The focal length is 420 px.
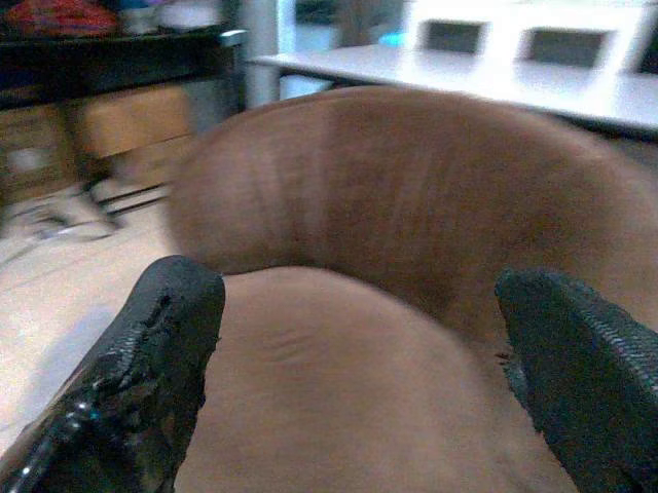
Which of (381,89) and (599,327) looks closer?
(599,327)

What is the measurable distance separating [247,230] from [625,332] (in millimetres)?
815

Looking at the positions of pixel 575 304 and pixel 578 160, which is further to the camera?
pixel 578 160

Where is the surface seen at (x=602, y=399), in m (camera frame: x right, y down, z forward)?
(0.043, 0.025, 0.067)

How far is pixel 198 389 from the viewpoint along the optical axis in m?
0.08

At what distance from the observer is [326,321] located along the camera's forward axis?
0.73 meters

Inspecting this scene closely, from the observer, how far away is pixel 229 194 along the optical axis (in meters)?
0.82

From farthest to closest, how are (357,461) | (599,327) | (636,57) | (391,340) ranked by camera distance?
1. (636,57)
2. (391,340)
3. (357,461)
4. (599,327)

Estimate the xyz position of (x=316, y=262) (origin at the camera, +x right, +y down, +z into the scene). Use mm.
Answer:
(-31, 45, 904)

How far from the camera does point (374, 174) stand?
0.80 meters

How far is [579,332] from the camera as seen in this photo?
7.3 centimetres

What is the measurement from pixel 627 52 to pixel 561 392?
145.0cm

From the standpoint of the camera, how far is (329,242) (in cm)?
87.0

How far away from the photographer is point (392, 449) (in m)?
0.54

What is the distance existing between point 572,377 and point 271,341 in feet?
2.04

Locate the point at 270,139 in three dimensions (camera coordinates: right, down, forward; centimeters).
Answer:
(-11.9, -20.5, 83.7)

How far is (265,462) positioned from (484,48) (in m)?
1.40

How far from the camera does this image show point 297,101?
2.863ft

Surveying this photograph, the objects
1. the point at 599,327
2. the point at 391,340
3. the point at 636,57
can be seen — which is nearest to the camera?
the point at 599,327

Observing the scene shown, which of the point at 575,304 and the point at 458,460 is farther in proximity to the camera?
the point at 458,460

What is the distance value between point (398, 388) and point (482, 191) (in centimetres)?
33.9

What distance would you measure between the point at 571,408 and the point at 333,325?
659 mm

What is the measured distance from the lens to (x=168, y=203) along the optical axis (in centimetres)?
82.8
